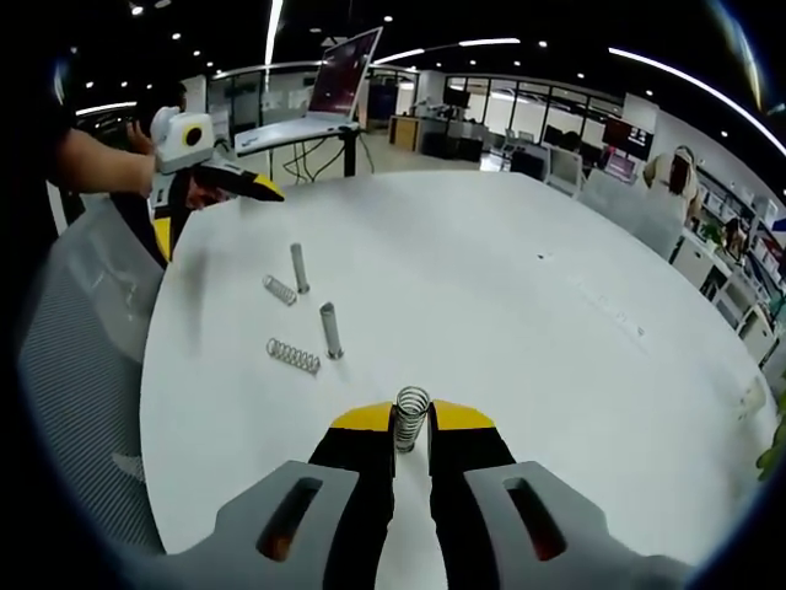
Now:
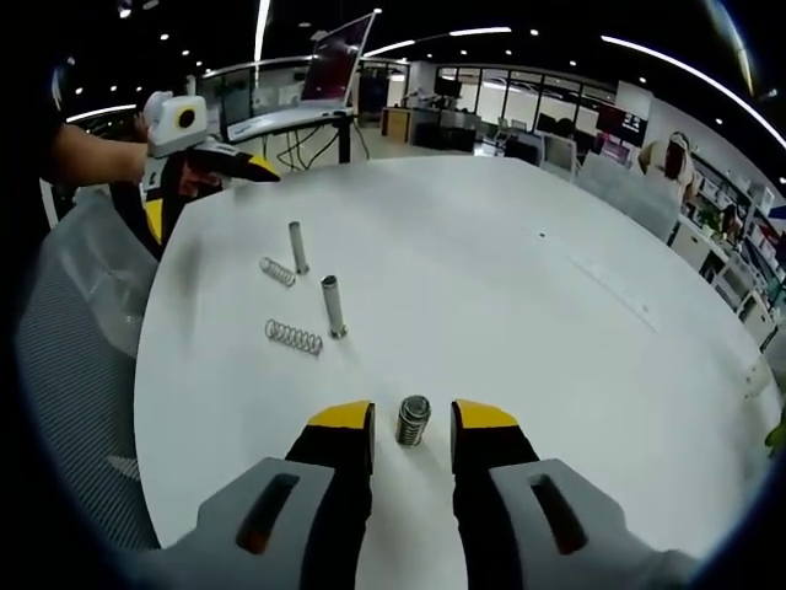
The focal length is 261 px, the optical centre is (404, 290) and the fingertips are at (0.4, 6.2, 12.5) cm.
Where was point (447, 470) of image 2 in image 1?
[426, 472]
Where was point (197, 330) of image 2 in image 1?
[202, 342]
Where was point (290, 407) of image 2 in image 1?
[289, 421]
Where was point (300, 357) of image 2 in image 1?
[298, 375]
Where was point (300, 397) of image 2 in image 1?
[298, 413]
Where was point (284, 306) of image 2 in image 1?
[285, 324]
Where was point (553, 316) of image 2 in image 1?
[546, 340]
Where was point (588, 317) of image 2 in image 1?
[582, 341]
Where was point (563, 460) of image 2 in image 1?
[541, 464]
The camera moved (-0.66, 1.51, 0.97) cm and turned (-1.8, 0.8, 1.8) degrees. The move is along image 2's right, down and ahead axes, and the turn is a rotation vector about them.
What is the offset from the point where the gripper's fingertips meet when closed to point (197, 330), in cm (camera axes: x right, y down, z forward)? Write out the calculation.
Same point in image 1: (202, 342)
Lens distortion: too large to triangulate
Depth ≈ 19.5 cm
Right of the camera ≈ -20.4 cm
Down from the camera ≈ 3.9 cm
Offset = (right, down, depth) − fingertips = (-20.4, 3.9, 19.5) − (0.4, 6.2, 12.5) = (-20.8, -2.3, 7.0) cm
Is that point where the fingertips would close? no
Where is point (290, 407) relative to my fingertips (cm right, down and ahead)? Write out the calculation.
Same point in image 1: (289, 421)
Lens distortion: too large to triangulate
Depth ≈ 15.8 cm
Right of the camera ≈ -8.0 cm
Down from the camera ≈ 8.3 cm
Offset = (right, down, depth) − fingertips = (-8.0, 8.3, 15.8) − (0.4, 6.2, 12.5) = (-8.4, 2.1, 3.3) cm
Is that point where the fingertips would close? no
